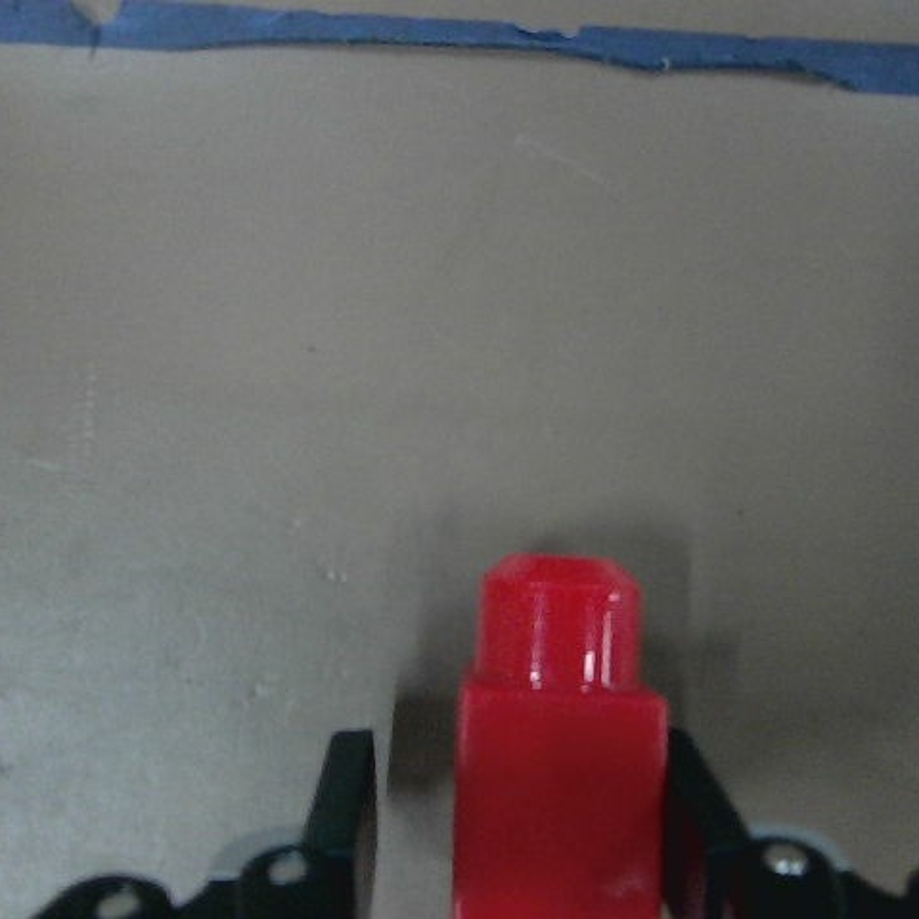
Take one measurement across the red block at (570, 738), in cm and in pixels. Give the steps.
Real size ~ 3.1 cm
Opposite edges: (457, 735), (666, 741)
Apparent size = sqrt((666 - 457)**2 + (741 - 735)**2) = 209 px
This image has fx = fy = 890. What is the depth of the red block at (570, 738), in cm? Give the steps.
Depth = focal length * real size / apparent size = 890 * 3.1 / 209 = 13.2 cm
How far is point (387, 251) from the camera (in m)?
0.170
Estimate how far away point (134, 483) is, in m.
0.170
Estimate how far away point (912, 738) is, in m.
0.161
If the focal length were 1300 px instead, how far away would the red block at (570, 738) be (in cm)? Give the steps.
Depth = focal length * real size / apparent size = 1300 * 3.1 / 209 = 19.3 cm
